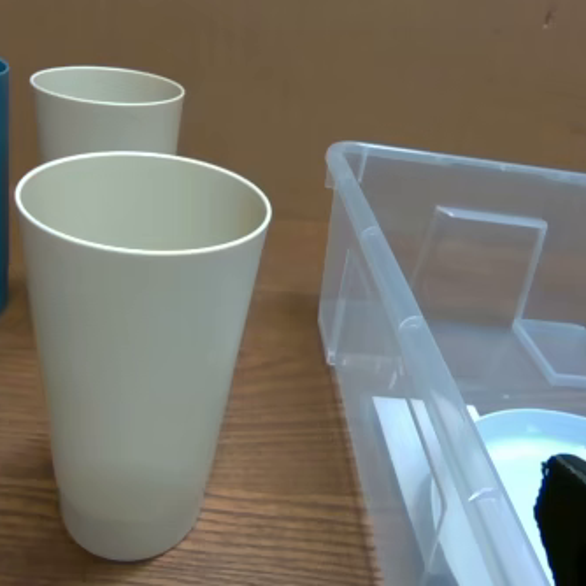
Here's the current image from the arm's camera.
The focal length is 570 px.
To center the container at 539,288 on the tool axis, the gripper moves 9 in right and 6 in down.
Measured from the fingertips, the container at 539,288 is 17 in away.
